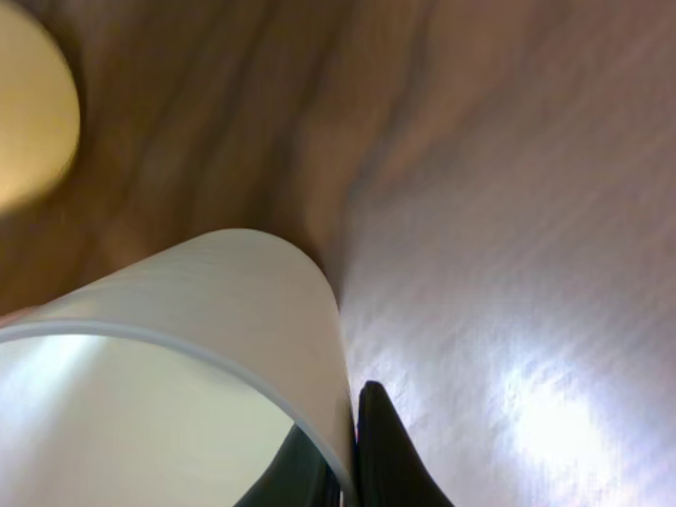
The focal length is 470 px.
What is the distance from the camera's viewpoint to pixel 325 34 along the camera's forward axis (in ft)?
0.400

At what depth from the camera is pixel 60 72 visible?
125 millimetres

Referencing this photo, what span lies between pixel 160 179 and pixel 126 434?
0.237 ft

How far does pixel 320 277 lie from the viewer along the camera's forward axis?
13.9 cm

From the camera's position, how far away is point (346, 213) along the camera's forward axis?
0.136 metres

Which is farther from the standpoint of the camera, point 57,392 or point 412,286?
point 412,286

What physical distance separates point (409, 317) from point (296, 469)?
0.085m

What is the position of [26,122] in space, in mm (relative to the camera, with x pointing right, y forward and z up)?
(-76, 113, 32)

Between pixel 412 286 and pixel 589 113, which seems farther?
pixel 412 286

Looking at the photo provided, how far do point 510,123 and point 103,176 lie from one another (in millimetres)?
119

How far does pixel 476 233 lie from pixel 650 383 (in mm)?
74

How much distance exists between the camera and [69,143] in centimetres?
13.3

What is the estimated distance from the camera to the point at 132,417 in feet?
0.412

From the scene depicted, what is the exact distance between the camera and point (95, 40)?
0.423 ft

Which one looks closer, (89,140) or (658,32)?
(658,32)

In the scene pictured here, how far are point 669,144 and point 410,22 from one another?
0.249ft

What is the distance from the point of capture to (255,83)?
128 mm

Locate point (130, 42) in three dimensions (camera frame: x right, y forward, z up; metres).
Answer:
(-0.057, 0.128, 0.059)

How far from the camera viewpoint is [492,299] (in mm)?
139

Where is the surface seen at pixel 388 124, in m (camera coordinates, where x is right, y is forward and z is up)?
(0.014, 0.127, 0.035)

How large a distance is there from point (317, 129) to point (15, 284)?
0.378 ft
